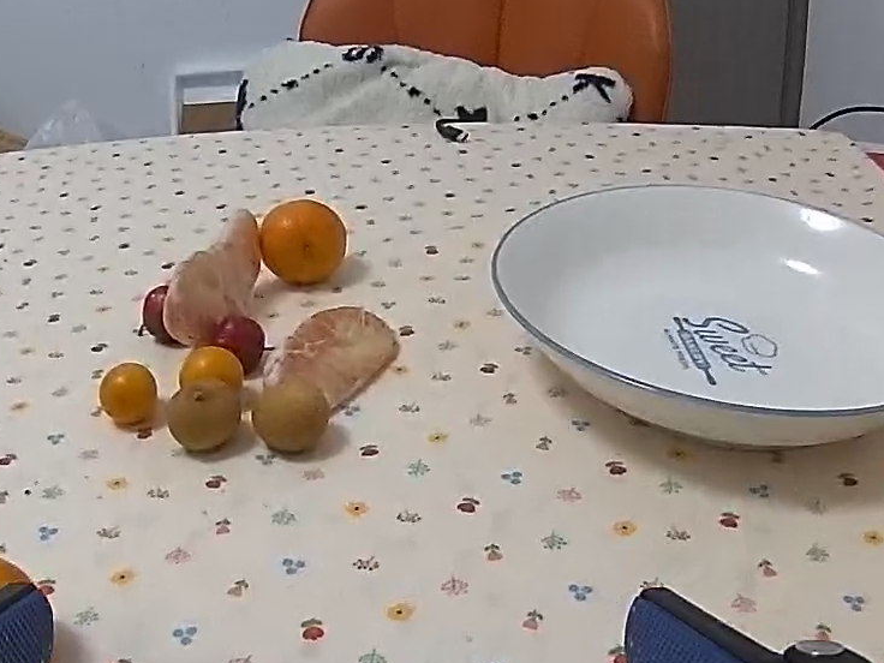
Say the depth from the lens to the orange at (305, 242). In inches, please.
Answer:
17.0
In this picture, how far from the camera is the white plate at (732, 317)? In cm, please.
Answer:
38.2
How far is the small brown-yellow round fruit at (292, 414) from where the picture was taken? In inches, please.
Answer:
12.7
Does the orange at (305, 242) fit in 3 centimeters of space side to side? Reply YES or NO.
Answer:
NO.
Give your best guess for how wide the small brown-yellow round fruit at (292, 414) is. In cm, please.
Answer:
2.7
